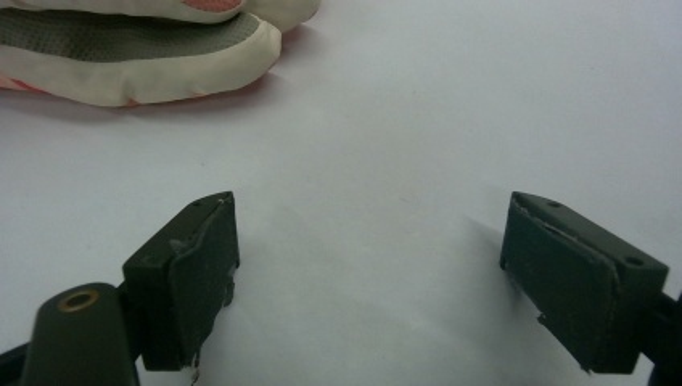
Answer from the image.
Q: quick q: the surface at 20,89 under 6 cm from the cam? Return a boolean.
A: False
Q: How far is the surface at 238,356 from me, looking through this camera? Report lengths in centimeters. Just the number.
A: 9.8
Q: How long would a straight line from the surface at 581,295 to the surface at 92,209 be? Report lengths in centimeters. Just the number.
A: 13.9
Q: Taking the surface at 581,295 as the closer one, how much farther is the surface at 92,209? Report lengths in centimeters. Just the number.
A: 5.2
Q: Estimate the camera's range to the surface at 37,114. Report lengths in centimeters. Just the number.
A: 13.4
Q: Work out how far the surface at 557,124 is from the camera's viewpoint. Report lengths in centimeters. Just the number.
A: 13.4
